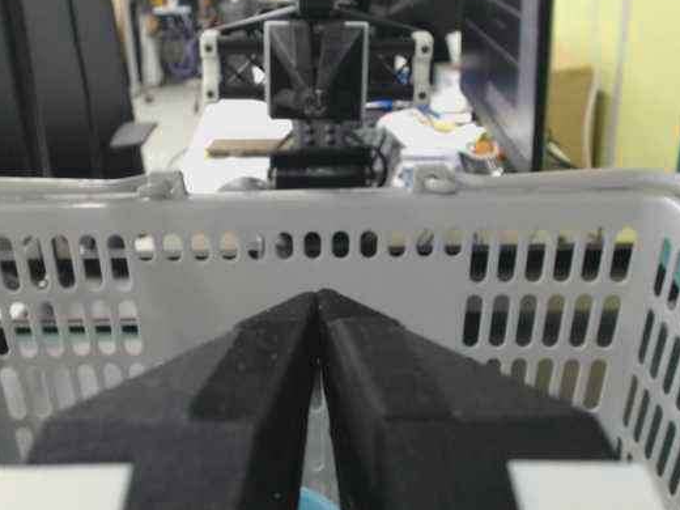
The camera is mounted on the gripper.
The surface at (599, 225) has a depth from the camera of 0.446 meters.
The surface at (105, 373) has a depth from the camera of 0.481 meters.
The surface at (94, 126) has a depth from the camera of 1.752 meters.
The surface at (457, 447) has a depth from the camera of 0.081 meters.
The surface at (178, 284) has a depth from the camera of 0.454 meters.
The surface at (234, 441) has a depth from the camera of 0.082 meters.
